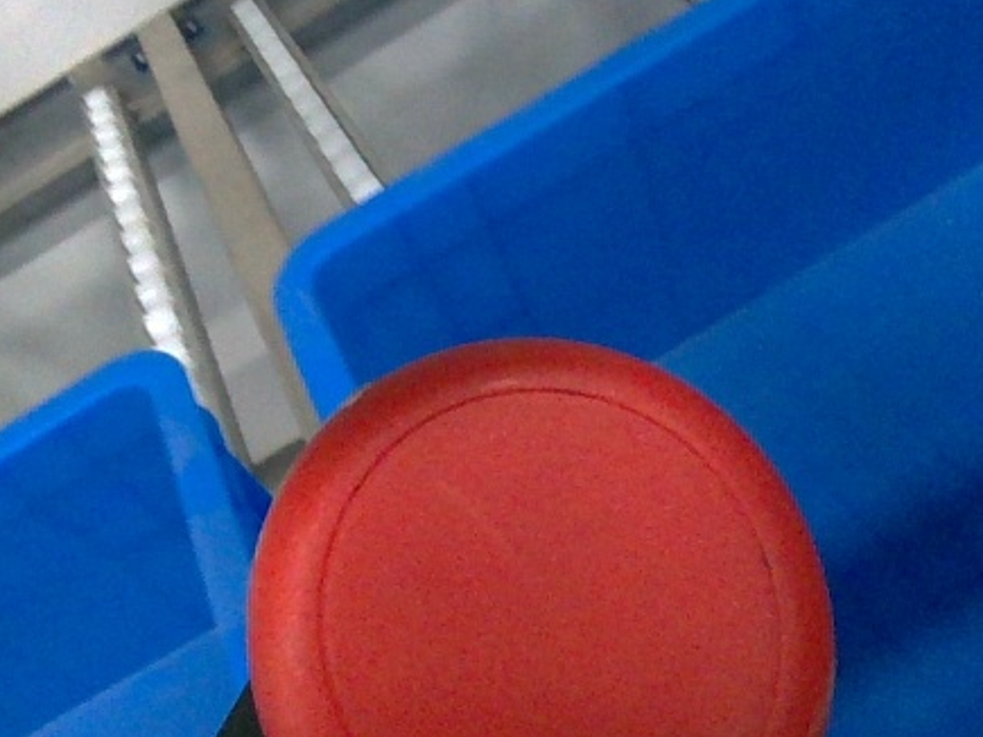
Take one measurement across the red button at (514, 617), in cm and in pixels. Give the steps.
True span ≈ 4.1 cm
Edge pixels: (249, 617), (832, 617)
Span in pixels = 832 - 249 = 583 px
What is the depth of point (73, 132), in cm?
91.6
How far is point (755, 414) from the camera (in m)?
0.391
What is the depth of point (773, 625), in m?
0.064
